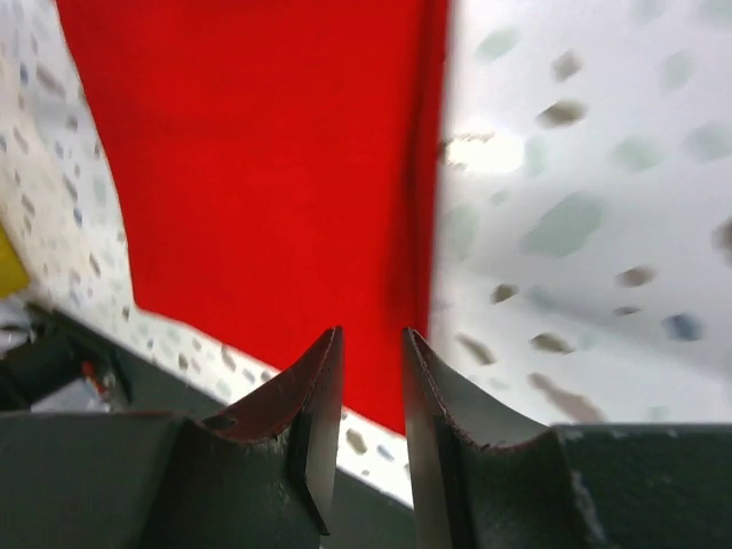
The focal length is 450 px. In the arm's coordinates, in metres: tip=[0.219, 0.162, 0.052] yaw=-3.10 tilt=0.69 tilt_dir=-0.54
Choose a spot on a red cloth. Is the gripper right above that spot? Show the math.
Red cloth: at (268, 126)
Where the gripper would land: (428, 286)
Offset right in the image ≈ -0.075 m
Offset up in the image ≈ 0.054 m
Image right, in the arm's axes = (cos(yaw), sin(yaw)) = (cos(-3.10), sin(-3.10)) = (-0.999, -0.042)
Image up, in the arm's axes = (-sin(yaw), cos(yaw)) = (0.042, -0.999)
Move = offset right × image right + offset up × image up = -0.075 × (-0.999, -0.042) + 0.054 × (0.042, -0.999) = (0.077, -0.051) m
Target = tip + move = (0.219, 0.162) + (0.077, -0.051) = (0.296, 0.111) m
Distance to move = √(0.077² + (-0.051)²) = 0.092 m
Lined up (within 0.02 m)? 0.092 ≥ 0.02, so no
